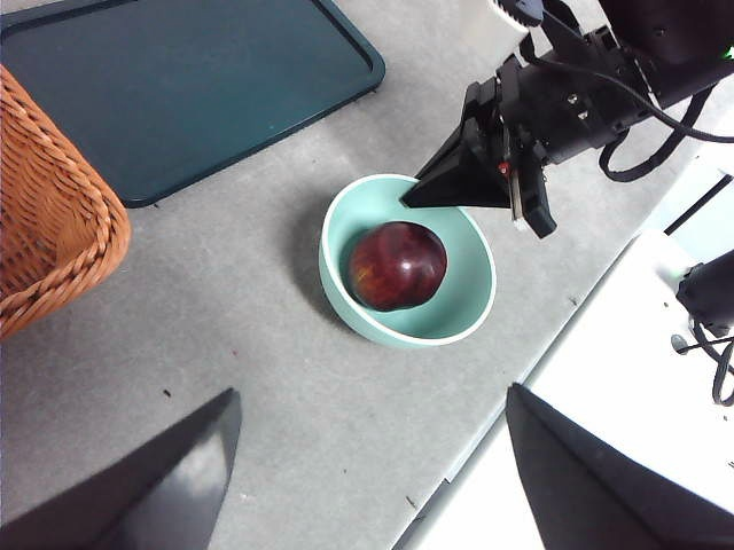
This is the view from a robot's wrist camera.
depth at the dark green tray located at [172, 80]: 377 mm
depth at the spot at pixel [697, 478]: 403 mm
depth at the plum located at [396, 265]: 320 mm
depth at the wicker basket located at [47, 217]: 285 mm
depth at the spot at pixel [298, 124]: 396 mm
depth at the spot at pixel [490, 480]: 341 mm
